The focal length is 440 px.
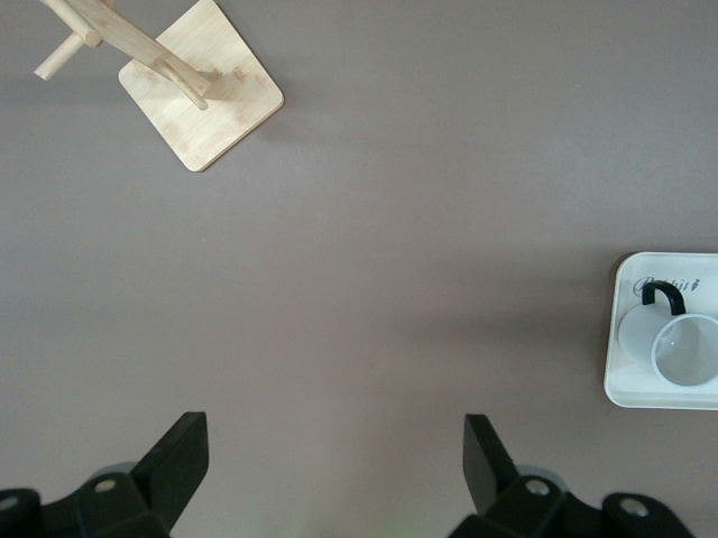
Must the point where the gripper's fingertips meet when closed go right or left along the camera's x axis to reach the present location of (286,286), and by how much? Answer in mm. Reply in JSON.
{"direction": "left", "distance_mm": 96}

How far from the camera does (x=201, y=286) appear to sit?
613mm

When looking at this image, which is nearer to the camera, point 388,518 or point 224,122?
point 224,122

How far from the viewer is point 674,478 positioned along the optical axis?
2.074 ft

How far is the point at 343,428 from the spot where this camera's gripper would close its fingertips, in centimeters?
50.2

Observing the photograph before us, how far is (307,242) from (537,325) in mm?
340

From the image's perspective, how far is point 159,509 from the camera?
0.118 metres

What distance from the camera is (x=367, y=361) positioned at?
2.037ft

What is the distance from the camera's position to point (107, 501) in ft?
0.324

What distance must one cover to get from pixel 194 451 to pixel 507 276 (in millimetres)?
524

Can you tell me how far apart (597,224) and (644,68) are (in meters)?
0.202

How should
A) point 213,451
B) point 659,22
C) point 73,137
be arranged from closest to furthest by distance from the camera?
point 659,22 → point 73,137 → point 213,451

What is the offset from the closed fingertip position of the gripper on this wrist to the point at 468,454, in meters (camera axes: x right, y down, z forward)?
(0.045, -0.002, -0.021)

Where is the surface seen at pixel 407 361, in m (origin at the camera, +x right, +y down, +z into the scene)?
(0.064, 0.125, 0.619)

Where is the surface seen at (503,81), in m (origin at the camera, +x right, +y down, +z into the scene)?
(0.181, -0.248, 0.557)

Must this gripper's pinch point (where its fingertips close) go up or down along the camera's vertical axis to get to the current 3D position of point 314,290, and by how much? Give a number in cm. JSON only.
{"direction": "up", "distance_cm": 3.8}

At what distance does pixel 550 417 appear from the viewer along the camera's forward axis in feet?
2.048

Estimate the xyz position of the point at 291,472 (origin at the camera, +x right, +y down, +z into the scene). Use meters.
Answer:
(-0.108, 0.300, 0.652)

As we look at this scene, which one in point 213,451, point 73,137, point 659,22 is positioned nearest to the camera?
point 659,22

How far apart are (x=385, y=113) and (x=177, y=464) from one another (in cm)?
52.2

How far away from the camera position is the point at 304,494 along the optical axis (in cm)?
65.7

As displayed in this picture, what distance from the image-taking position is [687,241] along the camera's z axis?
22.87 inches

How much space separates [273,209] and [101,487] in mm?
513

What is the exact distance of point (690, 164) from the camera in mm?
565

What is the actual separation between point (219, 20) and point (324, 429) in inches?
22.59

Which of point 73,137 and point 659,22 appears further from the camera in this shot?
point 73,137

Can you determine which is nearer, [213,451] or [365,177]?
[365,177]
